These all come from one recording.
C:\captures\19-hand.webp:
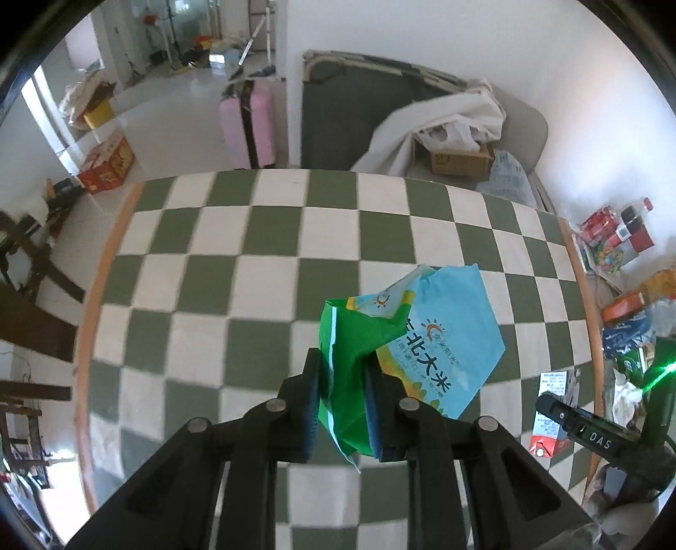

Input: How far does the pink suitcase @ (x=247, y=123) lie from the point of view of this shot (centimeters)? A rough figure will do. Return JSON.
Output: {"value_cm": 99}
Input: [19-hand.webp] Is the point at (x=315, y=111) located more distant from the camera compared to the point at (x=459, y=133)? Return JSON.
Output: {"value": true}
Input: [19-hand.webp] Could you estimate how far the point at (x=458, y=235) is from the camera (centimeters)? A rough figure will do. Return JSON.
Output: {"value_cm": 36}
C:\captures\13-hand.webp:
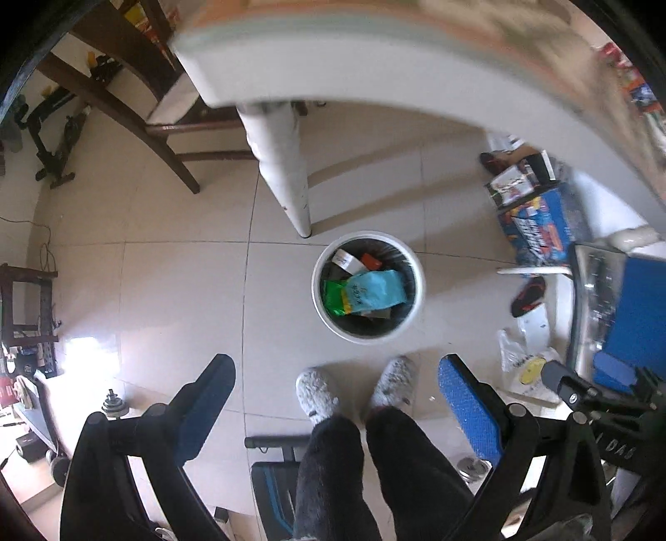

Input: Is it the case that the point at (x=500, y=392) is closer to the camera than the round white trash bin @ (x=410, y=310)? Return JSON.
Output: {"value": false}
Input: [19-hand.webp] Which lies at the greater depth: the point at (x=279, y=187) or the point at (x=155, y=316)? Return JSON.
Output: {"value": "point at (x=279, y=187)"}
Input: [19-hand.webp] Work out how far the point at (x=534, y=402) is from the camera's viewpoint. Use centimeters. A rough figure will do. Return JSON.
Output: {"value_cm": 27}
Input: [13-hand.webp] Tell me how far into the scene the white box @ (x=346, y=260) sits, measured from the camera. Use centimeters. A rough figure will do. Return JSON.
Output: {"value_cm": 57}
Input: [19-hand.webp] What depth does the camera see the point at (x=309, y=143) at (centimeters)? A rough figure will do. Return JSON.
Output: {"value_cm": 101}
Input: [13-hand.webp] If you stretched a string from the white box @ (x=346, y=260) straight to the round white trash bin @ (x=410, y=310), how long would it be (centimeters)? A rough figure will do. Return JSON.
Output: {"value_cm": 19}
